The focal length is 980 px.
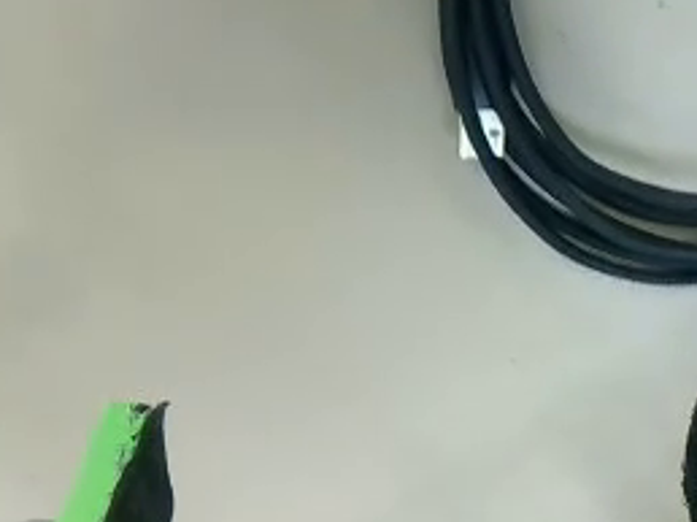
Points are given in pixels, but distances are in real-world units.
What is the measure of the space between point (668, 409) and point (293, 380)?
111 millimetres

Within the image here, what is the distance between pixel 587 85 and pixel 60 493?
8.14 inches

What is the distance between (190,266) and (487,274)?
83 mm

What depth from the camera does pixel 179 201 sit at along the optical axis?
0.266 metres

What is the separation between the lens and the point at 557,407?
0.922 feet

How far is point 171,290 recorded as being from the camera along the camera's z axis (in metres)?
0.276

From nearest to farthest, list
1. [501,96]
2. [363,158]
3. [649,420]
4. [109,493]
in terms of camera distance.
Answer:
[109,493], [501,96], [363,158], [649,420]

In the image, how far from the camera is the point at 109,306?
28.0cm

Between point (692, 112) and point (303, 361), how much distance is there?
129 millimetres

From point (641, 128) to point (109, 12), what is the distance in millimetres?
145

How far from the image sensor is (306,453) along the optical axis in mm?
292

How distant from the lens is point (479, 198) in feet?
0.854

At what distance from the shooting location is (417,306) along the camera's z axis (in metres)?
0.272

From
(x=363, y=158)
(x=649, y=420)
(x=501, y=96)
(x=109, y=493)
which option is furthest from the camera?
(x=649, y=420)

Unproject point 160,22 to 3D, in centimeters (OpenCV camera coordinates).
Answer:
(-5.0, -6.2, 24.9)

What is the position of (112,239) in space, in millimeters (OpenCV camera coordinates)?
(-67, -5, 272)

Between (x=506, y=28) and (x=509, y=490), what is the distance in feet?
0.465

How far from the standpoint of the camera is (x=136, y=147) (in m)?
0.262

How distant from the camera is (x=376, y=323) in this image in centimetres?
27.5

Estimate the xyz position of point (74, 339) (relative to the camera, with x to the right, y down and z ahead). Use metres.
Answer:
(-0.082, 0.024, 0.284)

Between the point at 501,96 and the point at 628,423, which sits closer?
the point at 501,96

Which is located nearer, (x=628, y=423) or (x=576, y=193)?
(x=576, y=193)

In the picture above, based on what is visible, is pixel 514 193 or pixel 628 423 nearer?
pixel 514 193
